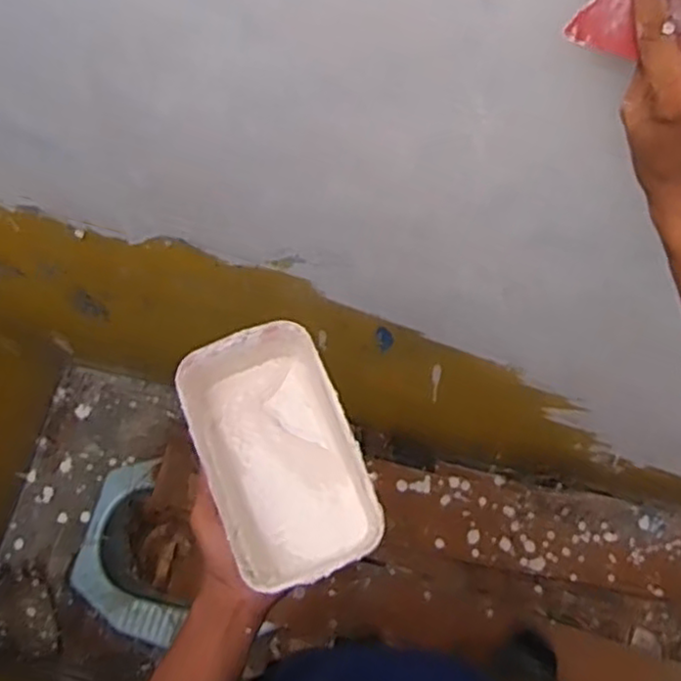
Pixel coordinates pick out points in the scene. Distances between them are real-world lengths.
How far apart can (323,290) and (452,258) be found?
0.606ft

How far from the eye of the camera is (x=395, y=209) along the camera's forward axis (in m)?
0.70

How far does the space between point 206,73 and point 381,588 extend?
1.15 m

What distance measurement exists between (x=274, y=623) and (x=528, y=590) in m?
0.54

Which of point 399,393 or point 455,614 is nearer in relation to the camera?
point 399,393

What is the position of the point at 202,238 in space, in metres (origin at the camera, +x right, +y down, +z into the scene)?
(-0.169, -0.125, 0.869)

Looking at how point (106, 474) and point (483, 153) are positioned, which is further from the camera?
point (106, 474)

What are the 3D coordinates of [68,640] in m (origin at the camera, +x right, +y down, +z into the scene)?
(-0.533, 0.586, 1.388)

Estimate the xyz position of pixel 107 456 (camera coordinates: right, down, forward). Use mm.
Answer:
(-506, 251, 1539)

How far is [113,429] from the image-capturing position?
5.107ft

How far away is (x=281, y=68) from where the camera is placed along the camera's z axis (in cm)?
56.4

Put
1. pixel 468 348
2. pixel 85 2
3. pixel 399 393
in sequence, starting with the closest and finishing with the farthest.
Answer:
pixel 85 2 → pixel 468 348 → pixel 399 393

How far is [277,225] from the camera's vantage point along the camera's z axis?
80.7 cm

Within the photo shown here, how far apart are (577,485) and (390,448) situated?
421 millimetres

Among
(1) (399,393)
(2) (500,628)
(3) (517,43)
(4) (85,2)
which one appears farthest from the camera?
(2) (500,628)

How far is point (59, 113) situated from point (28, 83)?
44mm

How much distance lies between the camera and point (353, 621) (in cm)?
144.2

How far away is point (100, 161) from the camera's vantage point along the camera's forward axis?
770 mm

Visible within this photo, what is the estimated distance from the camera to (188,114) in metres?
0.65

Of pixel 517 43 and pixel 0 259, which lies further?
pixel 0 259

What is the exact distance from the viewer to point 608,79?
0.50 m

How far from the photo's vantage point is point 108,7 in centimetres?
55.2

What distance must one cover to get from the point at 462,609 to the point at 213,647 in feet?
3.45
